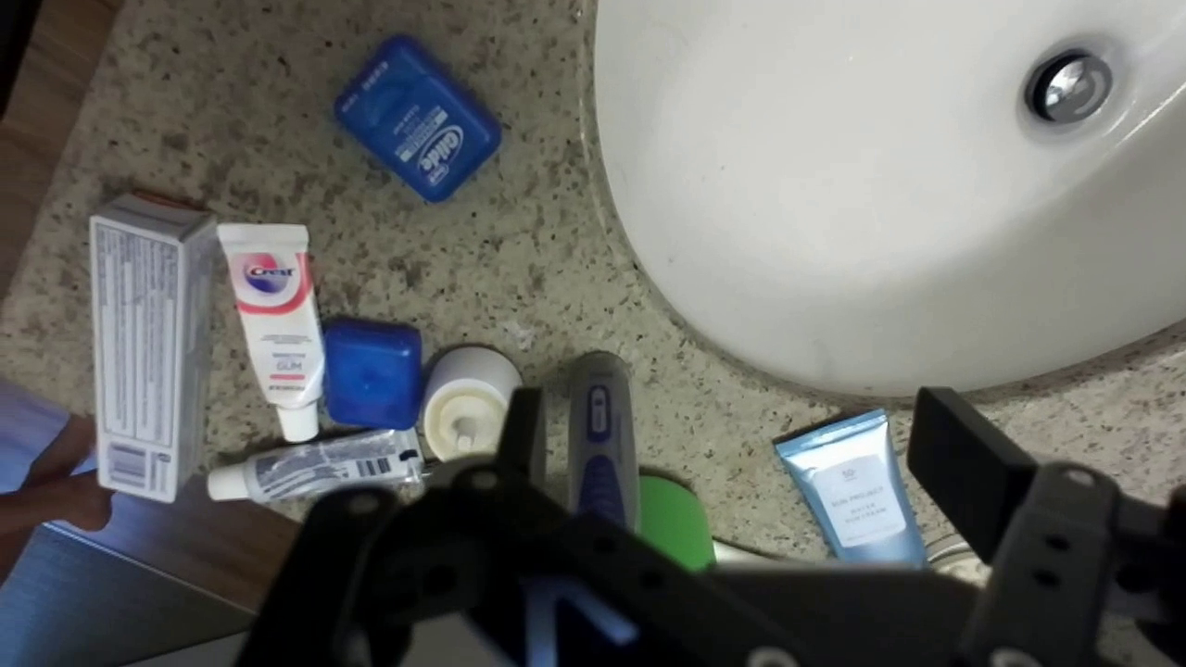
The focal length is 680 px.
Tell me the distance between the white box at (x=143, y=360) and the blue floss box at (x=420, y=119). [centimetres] Approximately 15.7 cm.
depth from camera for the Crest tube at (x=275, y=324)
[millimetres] Around 300 mm.
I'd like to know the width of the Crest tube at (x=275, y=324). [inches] Best guess: 1.4 in.
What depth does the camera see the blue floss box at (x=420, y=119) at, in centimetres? I'd say 24.9 cm.
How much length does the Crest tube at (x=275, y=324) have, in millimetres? Roughly 101 mm.
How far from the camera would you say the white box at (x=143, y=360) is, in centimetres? I'd estimate 28.3 cm.
